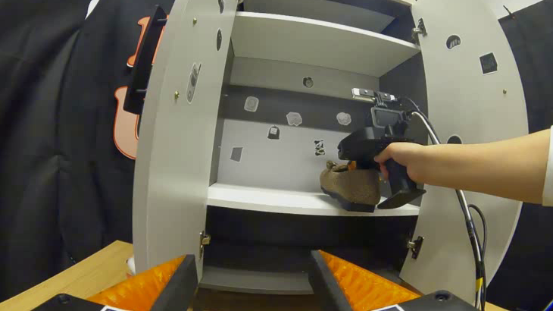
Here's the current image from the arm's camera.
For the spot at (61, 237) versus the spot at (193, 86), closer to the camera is the spot at (193, 86).
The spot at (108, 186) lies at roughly 84.2cm from the camera.
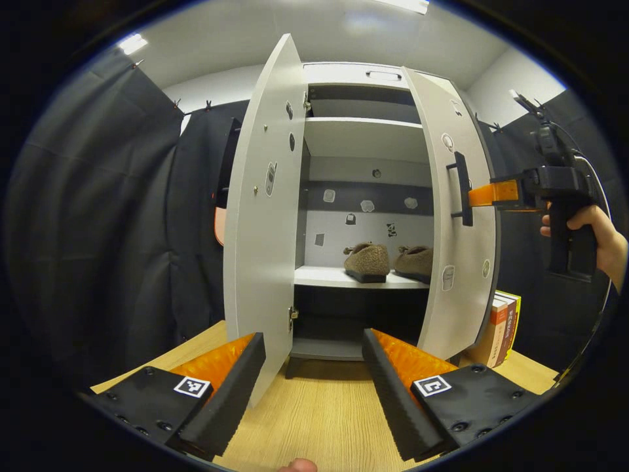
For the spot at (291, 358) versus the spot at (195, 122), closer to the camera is the spot at (291, 358).
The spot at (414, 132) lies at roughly 48.4cm from the camera.
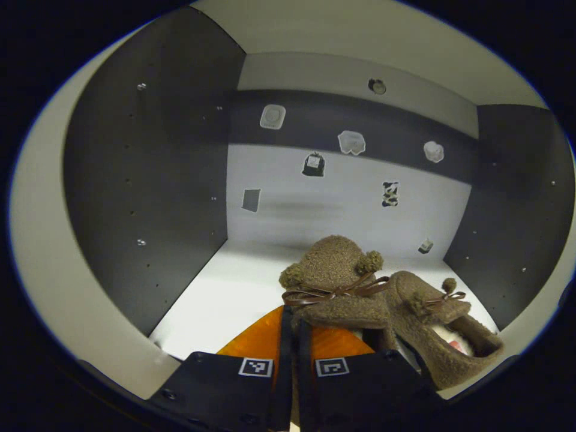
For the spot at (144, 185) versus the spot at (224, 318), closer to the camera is the spot at (144, 185).
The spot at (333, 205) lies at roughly 33.5cm from the camera.
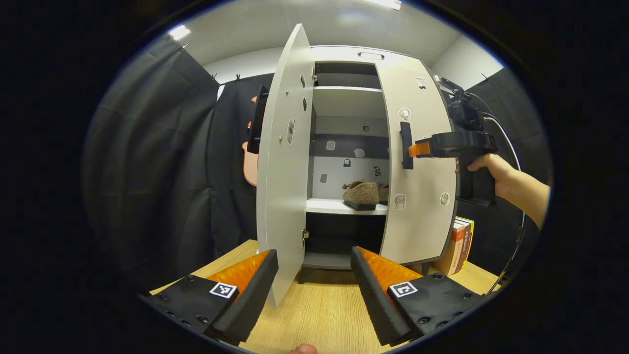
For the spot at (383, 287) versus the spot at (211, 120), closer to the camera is the spot at (383, 287).
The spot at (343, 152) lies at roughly 71.7cm from the camera.
